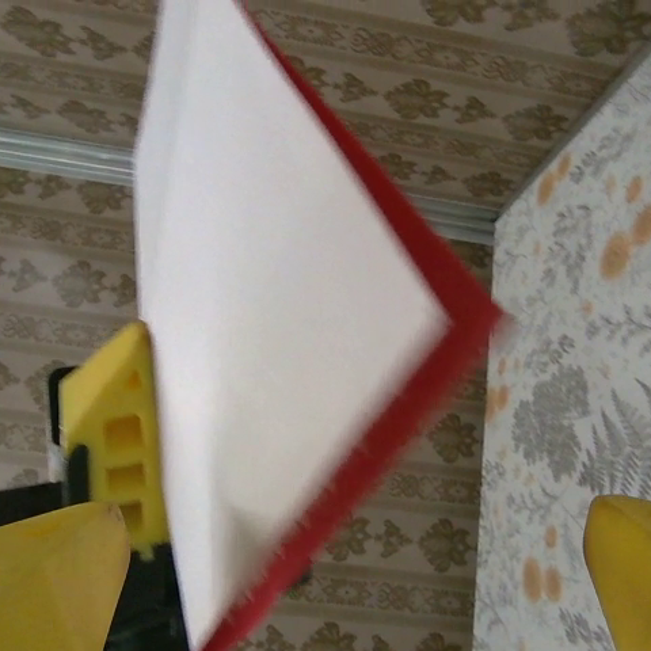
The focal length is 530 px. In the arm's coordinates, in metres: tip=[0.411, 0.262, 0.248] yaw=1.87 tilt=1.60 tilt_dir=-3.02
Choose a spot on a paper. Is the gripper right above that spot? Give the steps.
Paper: pixel (289, 312)
Going straight down, the gripper lands at: (356, 526)
Gap right in the picture ≈ 0.039 m, after correcting for the viewing angle (in raw pixels, the point is left of the landing spot)
Gap up in the picture ≈ -0.011 m, after correcting for the viewing angle (in raw pixels, the point is above the landing spot)
Picture right, in the arm's axes = (cos(yaw), sin(yaw)) = (cos(1.87), sin(1.87)) = (-0.295, 0.956)
Picture up, in the arm's axes = (-sin(yaw), cos(yaw)) = (-0.956, -0.295)
Move = gap right · picture right + gap up · picture up = 0.039 · (-0.295, 0.956) + (-0.011) · (-0.956, -0.295) = (-0.001, 0.041) m
Goal = tip + move = (0.411, 0.262) + (-0.001, 0.041) = (0.410, 0.303) m
Distance to move = √((-0.001)² + 0.041²) = 0.041 m
Lined up (within 0.02 m)? 0.041 ≥ 0.02, so no
